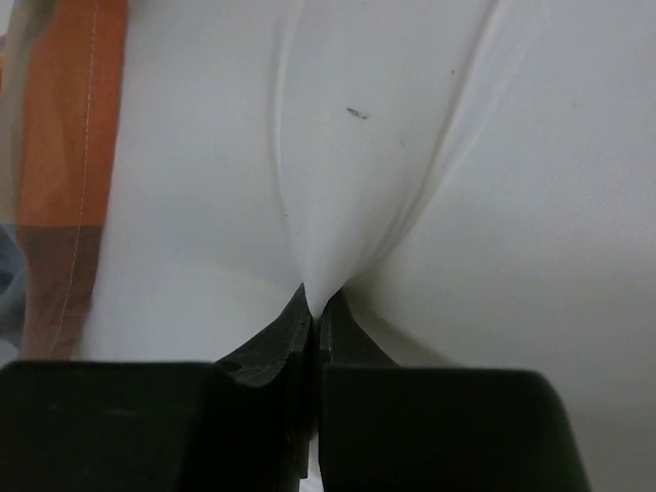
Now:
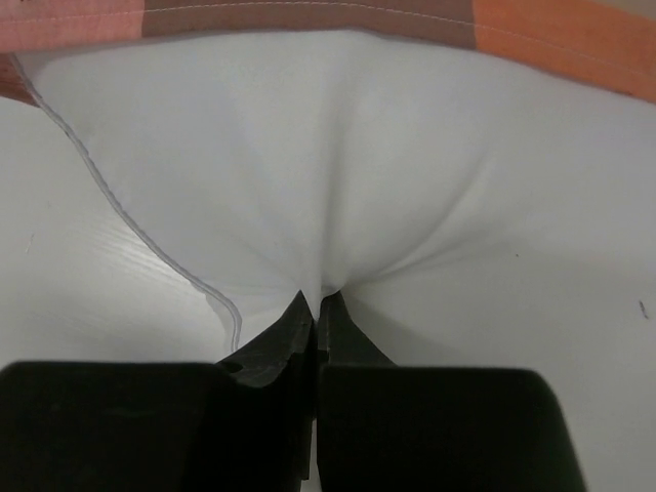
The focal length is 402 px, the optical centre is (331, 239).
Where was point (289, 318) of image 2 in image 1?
on the gripper
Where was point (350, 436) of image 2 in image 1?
on the gripper
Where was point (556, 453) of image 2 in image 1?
on the gripper
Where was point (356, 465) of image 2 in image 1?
on the gripper
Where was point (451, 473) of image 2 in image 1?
on the gripper
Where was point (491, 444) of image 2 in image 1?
on the gripper
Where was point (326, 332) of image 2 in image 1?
on the gripper
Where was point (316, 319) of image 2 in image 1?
on the gripper
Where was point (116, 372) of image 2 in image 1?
on the gripper
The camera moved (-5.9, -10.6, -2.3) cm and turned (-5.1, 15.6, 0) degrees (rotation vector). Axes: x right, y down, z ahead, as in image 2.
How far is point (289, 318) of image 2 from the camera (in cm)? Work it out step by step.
In image 1: it moves with the camera, so can't triangulate
Estimated depth ≈ 10.6 cm
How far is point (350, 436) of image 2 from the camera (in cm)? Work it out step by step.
In image 1: it moves with the camera, so can't triangulate
Estimated depth ≈ 2.9 cm
